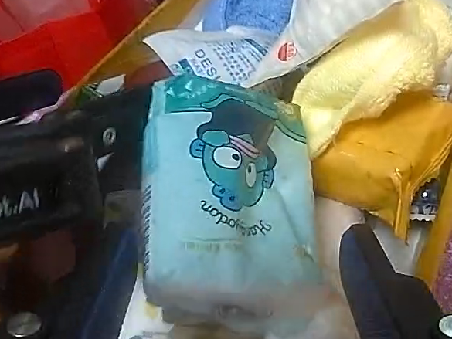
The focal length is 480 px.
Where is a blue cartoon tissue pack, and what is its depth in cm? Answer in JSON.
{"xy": [228, 170], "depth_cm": 13.4}
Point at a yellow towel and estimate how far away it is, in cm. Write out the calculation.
Position in the image: (395, 55)
Edges: (345, 37), (396, 98)
Apparent size = sqrt((396 - 345)^2 + (98 - 37)^2) = 80 px
Physical size: about 2.7 cm
Depth = focal length * physical size / apparent size = 480 * 2.7 / 80 = 16.2 cm
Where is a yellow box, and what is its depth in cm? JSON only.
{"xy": [129, 55], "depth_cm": 28.3}
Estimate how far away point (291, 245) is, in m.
0.129
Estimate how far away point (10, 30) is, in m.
0.650
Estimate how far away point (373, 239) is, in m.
0.106
